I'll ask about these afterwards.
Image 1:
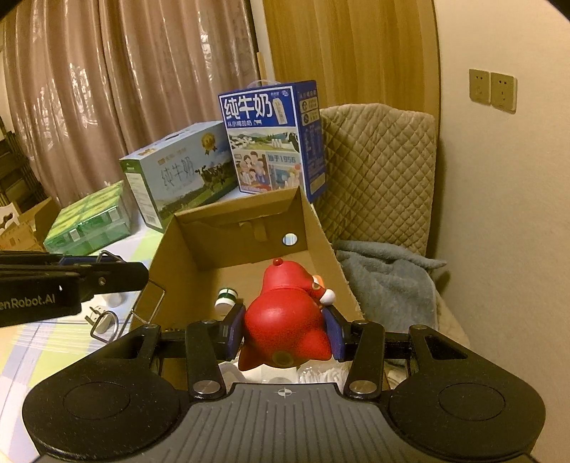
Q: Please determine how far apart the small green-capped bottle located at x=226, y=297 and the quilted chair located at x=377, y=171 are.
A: 55.3 cm
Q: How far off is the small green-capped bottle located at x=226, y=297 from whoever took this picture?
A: 38.4 cm
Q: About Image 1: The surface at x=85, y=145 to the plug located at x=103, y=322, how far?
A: 156.9 cm
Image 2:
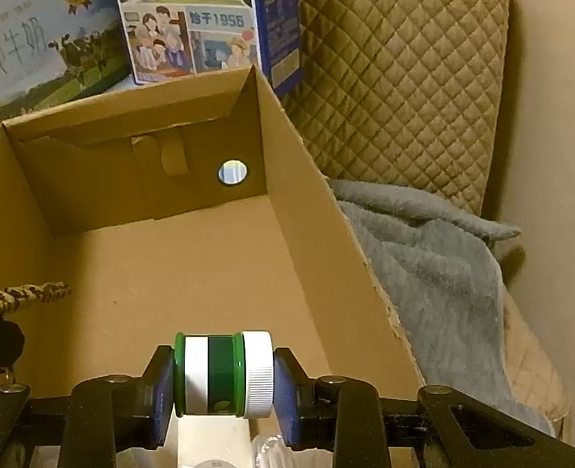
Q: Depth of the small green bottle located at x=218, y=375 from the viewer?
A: 13.1 cm
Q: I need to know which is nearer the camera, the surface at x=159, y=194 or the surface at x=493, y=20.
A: the surface at x=159, y=194
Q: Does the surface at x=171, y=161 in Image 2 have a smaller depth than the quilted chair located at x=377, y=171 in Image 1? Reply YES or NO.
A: YES
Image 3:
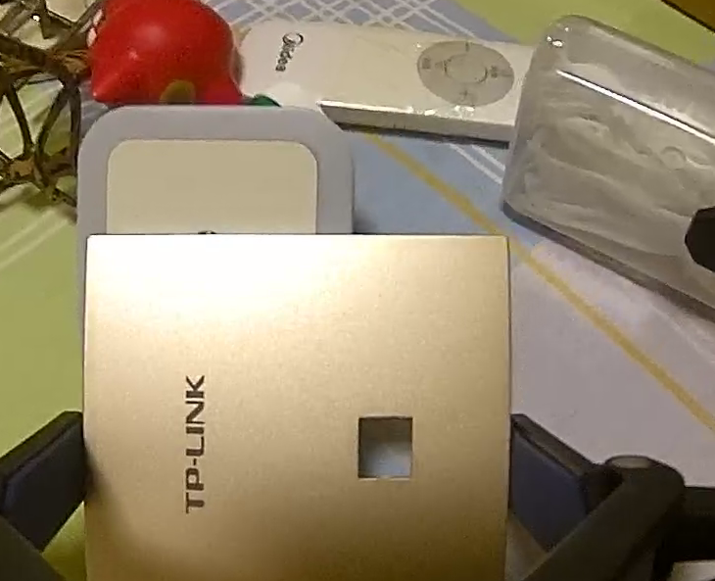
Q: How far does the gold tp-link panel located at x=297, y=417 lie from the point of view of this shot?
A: 13.9 cm
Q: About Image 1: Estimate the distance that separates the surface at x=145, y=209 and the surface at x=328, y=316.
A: 62.9 cm
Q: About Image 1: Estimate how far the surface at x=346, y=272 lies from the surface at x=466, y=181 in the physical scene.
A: 46.1 cm
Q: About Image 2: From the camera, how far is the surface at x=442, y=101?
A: 72.0 cm
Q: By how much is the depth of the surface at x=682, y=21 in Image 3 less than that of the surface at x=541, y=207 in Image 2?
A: 49.9 cm
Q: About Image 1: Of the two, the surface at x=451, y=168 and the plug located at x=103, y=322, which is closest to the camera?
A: the plug located at x=103, y=322
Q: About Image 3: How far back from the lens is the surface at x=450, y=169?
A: 23.0 cm
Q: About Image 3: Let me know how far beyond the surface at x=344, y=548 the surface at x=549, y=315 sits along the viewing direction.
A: 6.7 cm
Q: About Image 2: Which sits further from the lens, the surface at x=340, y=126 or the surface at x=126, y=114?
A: the surface at x=340, y=126
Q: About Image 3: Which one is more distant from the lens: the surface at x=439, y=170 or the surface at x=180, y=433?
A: the surface at x=439, y=170
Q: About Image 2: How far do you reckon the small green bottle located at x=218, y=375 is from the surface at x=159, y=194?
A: 30.3 cm
